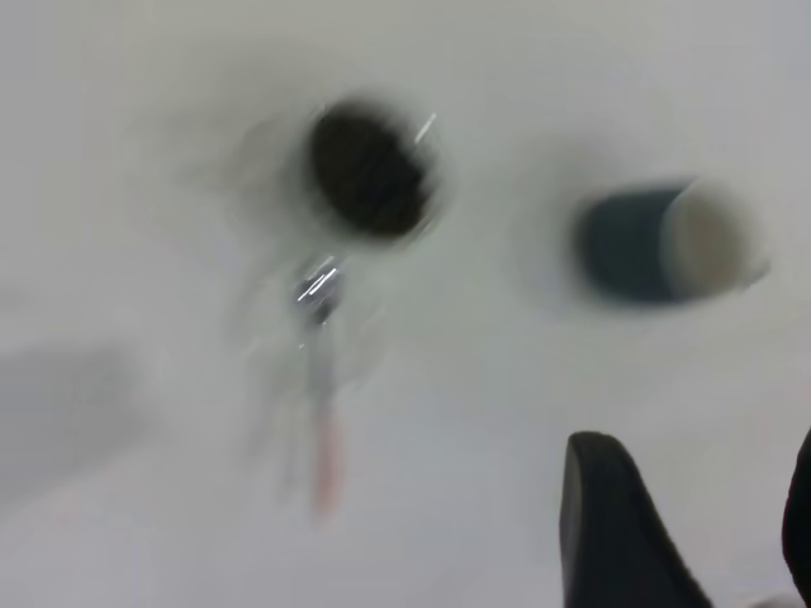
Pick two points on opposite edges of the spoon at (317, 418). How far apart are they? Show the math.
True size ≈ 14.9 cm
Endpoints: (317, 511), (319, 262)
Apparent size = √((319 - 317)² + (511 - 262)²) = 249 px
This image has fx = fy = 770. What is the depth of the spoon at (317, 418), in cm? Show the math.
Distance from the camera = focal length × true size / apparent size = 770 × 14.9 / 249 = 46.1 cm
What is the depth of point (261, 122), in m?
0.465
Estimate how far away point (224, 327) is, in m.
0.445
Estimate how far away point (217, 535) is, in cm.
43.7
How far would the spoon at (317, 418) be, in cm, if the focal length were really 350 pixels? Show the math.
Distance from the camera = focal length × true size / apparent size = 350 × 14.9 / 249 = 20.9 cm
